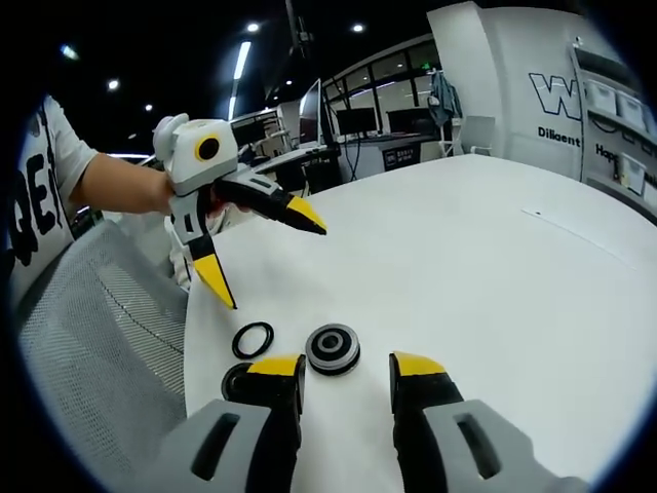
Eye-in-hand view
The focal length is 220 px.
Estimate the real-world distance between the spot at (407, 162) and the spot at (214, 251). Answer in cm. Roughly 224.9 cm in a straight line.
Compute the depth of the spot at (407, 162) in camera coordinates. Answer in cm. Approximately 204.7 cm.
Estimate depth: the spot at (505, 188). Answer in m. 0.413 m.
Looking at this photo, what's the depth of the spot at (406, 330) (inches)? It's 6.8 in away.
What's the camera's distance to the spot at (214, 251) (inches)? It's 6.3 in away.
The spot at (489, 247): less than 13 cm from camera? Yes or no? No.
